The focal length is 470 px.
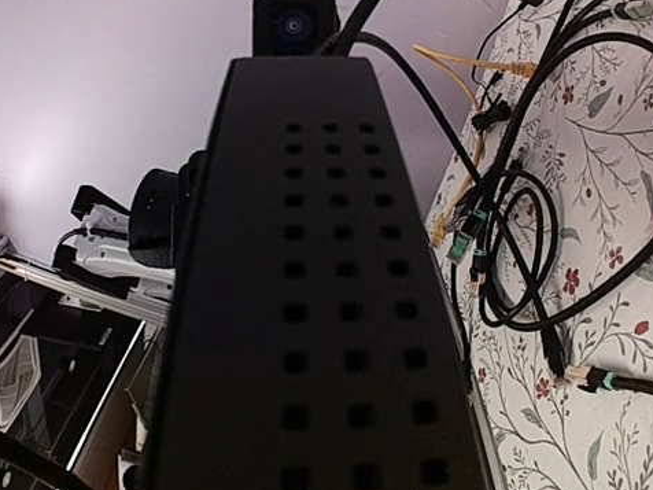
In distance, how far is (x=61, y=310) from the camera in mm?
894

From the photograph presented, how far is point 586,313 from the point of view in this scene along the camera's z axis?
0.275m

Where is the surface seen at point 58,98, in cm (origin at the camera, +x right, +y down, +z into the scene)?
(-43.3, -23.2, 64.2)

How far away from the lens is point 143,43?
1.969 feet

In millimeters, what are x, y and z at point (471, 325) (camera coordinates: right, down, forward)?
(141, 80, 440)

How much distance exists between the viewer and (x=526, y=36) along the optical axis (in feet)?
1.484

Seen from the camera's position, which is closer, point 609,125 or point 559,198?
point 609,125

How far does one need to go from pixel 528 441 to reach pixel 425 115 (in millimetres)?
480

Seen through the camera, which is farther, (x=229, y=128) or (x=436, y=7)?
(x=436, y=7)

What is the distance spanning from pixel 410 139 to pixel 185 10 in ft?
1.230

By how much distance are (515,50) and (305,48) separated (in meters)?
0.397

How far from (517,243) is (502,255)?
0.078 ft

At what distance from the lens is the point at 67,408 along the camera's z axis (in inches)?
192.12

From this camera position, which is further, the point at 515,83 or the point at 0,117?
the point at 0,117

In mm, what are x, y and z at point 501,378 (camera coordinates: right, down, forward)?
(143, 109, 355)

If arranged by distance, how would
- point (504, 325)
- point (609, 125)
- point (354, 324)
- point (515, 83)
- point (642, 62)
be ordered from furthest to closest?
1. point (515, 83)
2. point (504, 325)
3. point (609, 125)
4. point (642, 62)
5. point (354, 324)

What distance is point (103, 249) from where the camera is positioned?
1.277 feet

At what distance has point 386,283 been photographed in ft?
0.165

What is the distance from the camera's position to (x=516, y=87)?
457 millimetres

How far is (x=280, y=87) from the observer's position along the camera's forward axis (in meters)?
0.073

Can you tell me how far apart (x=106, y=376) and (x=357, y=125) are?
20.268 ft

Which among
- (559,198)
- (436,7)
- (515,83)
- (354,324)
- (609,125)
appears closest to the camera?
(354,324)

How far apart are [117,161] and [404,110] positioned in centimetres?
45.9
